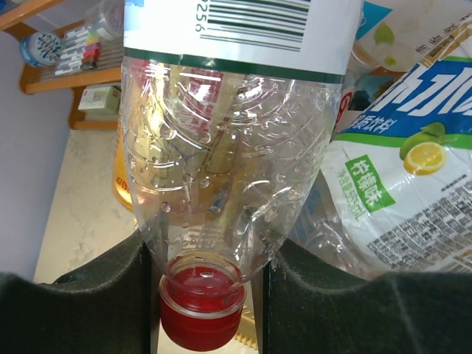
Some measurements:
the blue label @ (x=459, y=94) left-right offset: Right by 6.8 cm.
